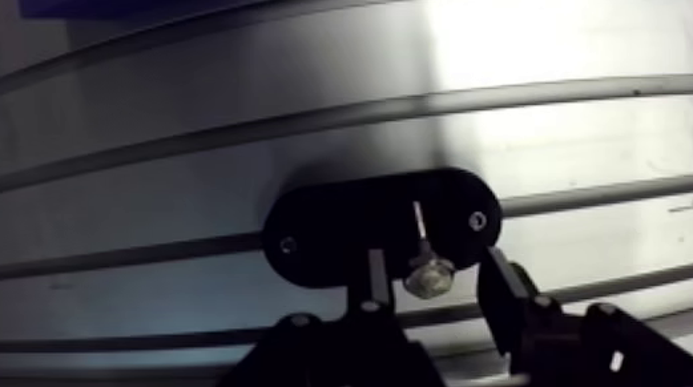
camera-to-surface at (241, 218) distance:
9.0 in
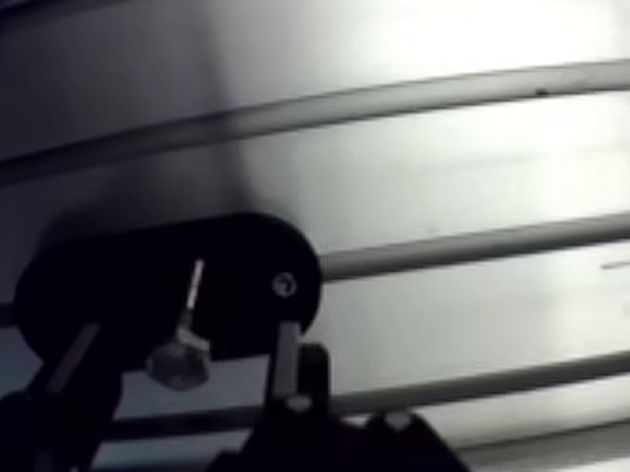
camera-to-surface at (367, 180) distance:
8.6 in
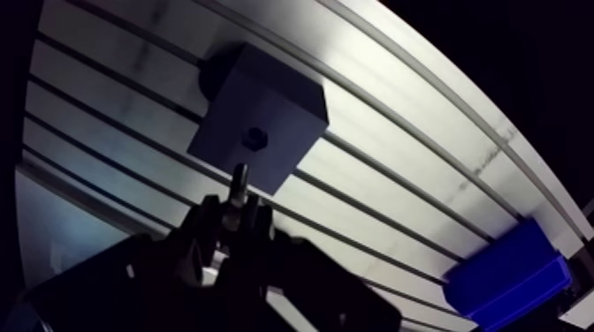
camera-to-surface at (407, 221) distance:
14.6 in
